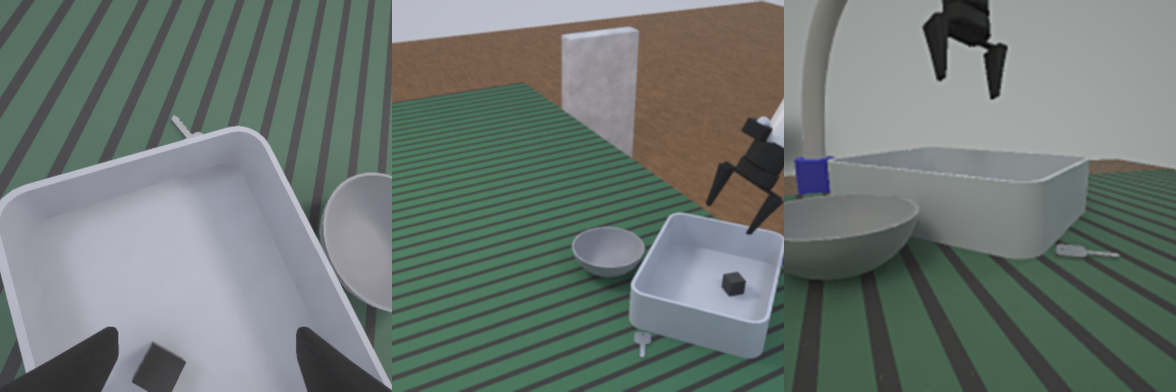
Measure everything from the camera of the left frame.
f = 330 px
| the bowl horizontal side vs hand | right |
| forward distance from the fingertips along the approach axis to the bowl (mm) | 218 |
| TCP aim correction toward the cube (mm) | 43 left; 70 down |
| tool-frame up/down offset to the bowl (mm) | 4 up |
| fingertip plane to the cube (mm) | 99 |
